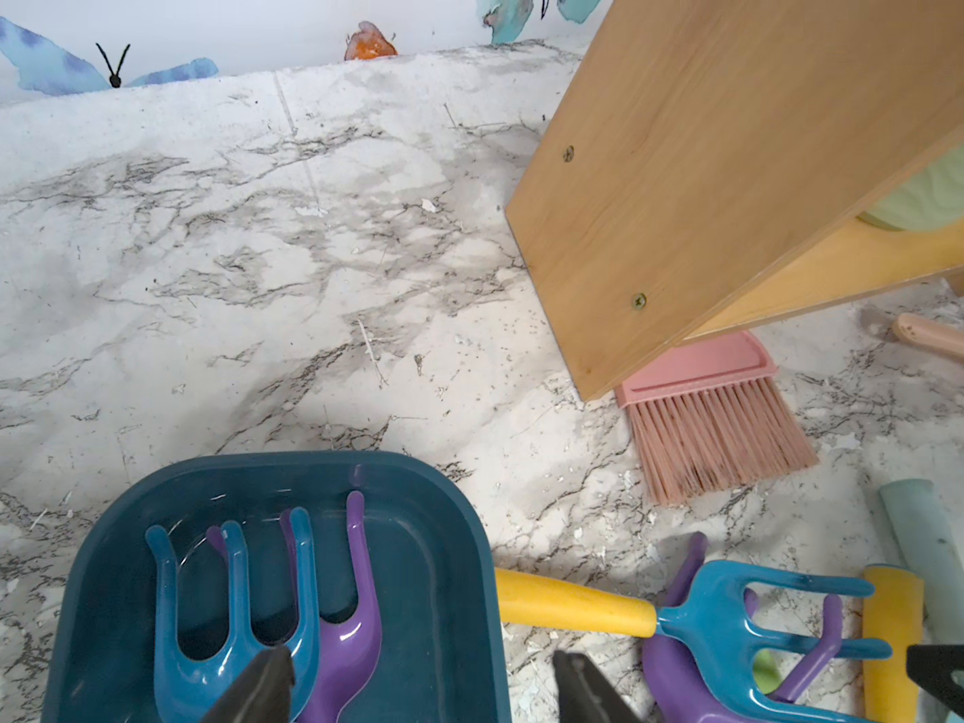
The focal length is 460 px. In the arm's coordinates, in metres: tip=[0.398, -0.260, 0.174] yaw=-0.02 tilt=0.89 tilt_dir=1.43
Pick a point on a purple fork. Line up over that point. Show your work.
Purple fork: at (700, 721)
Where the gripper would land: (378, 647)
Error right in the image ≈ 0.164 m
Error up in the image ≈ -0.034 m
Image right, in the arm's axes = (cos(yaw), sin(yaw)) = (cos(-0.02), sin(-0.02)) = (1.000, -0.020)
Image up, in the arm's axes = (-sin(yaw), cos(yaw)) = (0.020, 1.000)
Move = error right × image right + error up × image up = 0.164 × (1.000, -0.020) + (-0.034) × (0.020, 1.000) = (0.163, -0.037) m
Goal = tip + move = (0.398, -0.260) + (0.163, -0.037) = (0.561, -0.297) m
Distance to move = √(0.163² + (-0.037)²) = 0.167 m
Lined up before moving (within 0.02 m)? 0.167 ≥ 0.02, so no
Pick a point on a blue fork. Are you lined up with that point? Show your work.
Blue fork: at (193, 682)
Where the gripper would land: (378, 647)
Error right in the image ≈ -0.078 m
Error up in the image ≈ -0.011 m
Image right, in the arm's axes = (cos(yaw), sin(yaw)) = (cos(-0.02), sin(-0.02)) = (1.000, -0.020)
Image up, in the arm's axes = (-sin(yaw), cos(yaw)) = (0.020, 1.000)
Move = error right × image right + error up × image up = -0.078 × (1.000, -0.020) + (-0.011) × (0.020, 1.000) = (-0.078, -0.009) m
Goal = tip + move = (0.398, -0.260) + (-0.078, -0.009) = (0.320, -0.269) m
Distance to move = √((-0.078)² + (-0.009)²) = 0.079 m
Lined up (within 0.02 m)? 0.079 ≥ 0.02, so no
